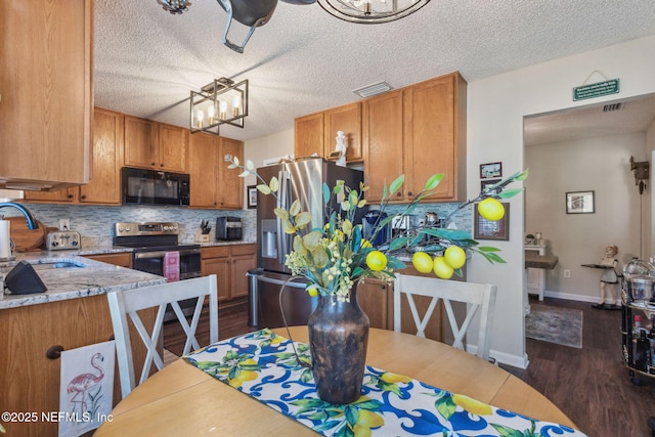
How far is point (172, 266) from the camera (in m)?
3.616
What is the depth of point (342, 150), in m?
3.203
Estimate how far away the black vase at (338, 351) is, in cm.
76.9
